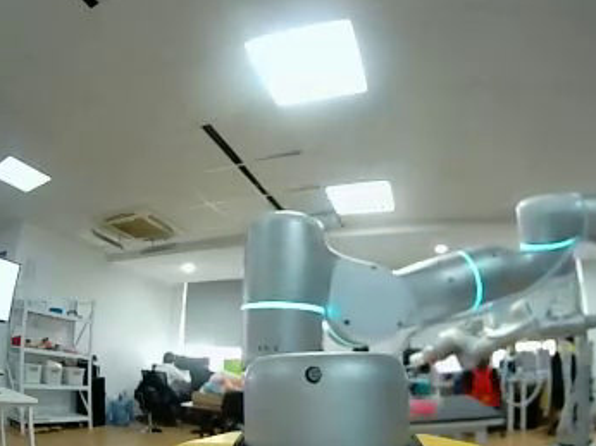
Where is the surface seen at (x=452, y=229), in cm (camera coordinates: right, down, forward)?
(179.3, 4.4, 400.8)

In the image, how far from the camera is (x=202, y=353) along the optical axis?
5.124m

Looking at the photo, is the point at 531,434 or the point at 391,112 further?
the point at 531,434

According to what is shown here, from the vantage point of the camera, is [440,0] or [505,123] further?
[505,123]

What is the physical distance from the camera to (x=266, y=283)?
404 millimetres

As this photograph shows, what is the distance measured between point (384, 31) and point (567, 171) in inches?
90.94

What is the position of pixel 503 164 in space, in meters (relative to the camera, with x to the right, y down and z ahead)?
(1.801, -0.585, 2.863)

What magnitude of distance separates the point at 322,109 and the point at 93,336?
4.418 m

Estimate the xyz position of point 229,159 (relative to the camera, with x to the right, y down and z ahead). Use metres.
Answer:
(-0.576, -0.547, 3.030)

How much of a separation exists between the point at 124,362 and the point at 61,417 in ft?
5.047

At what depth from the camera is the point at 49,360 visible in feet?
11.844

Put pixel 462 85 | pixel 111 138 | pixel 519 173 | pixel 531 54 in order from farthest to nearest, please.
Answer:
1. pixel 519 173
2. pixel 111 138
3. pixel 462 85
4. pixel 531 54

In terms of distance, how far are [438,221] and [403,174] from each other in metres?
1.153

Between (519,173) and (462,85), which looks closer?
(462,85)

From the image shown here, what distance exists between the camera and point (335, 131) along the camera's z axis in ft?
8.821

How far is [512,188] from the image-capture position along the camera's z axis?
319.1 cm

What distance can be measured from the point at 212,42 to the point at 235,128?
2.734ft

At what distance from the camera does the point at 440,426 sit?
130.8 centimetres

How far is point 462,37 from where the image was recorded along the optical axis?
173.3 centimetres

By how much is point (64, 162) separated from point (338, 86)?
251.8 cm

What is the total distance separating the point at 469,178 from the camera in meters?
3.153

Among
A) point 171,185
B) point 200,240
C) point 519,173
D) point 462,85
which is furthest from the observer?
point 200,240

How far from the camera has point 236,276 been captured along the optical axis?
5.529 metres
